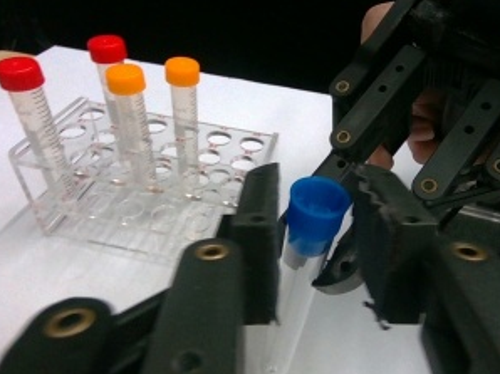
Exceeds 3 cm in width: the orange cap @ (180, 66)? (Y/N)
N
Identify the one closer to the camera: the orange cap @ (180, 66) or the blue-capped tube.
The blue-capped tube, I think.
